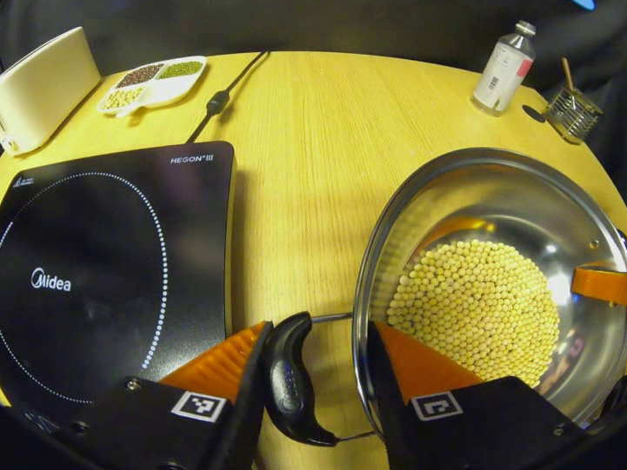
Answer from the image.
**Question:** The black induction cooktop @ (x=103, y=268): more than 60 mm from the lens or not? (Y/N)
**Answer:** Y.

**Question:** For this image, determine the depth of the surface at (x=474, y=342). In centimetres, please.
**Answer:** 17.3 cm.

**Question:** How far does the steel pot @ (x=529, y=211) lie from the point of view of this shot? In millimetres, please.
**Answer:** 187 mm.

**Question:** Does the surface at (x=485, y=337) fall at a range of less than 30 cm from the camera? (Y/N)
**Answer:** Y.

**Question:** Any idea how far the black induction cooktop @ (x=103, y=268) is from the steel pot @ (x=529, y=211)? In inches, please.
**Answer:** 12.8 in.

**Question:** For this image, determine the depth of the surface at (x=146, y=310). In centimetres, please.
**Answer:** 12.9 cm.

